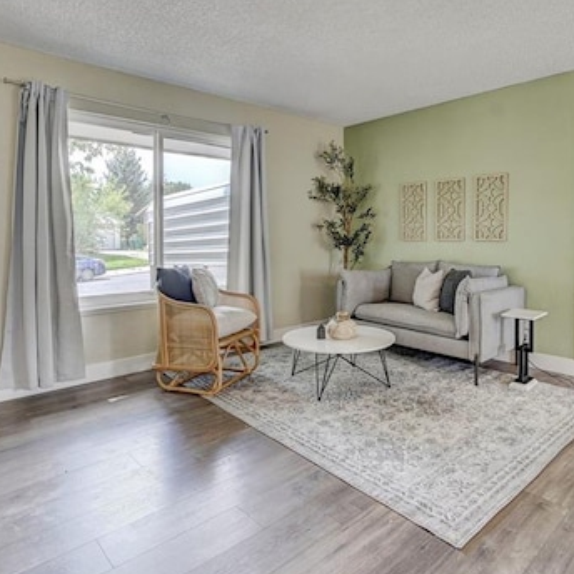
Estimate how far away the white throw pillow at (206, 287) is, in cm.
349.8
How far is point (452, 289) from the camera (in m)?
3.82
